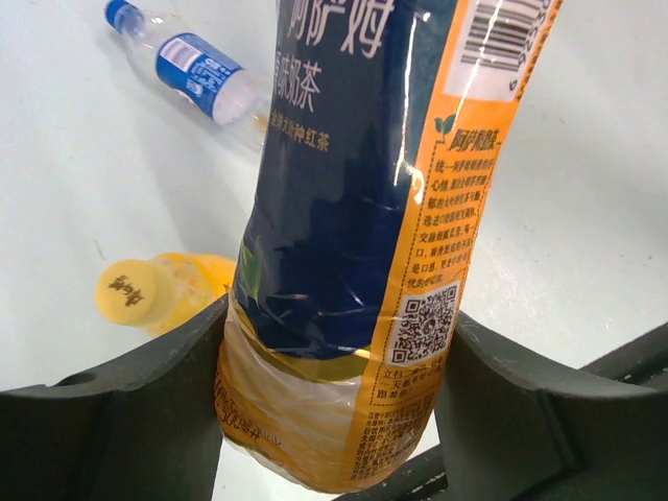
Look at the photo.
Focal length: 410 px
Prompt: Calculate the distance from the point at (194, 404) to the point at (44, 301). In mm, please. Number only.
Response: 405

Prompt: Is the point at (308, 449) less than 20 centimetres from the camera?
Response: yes

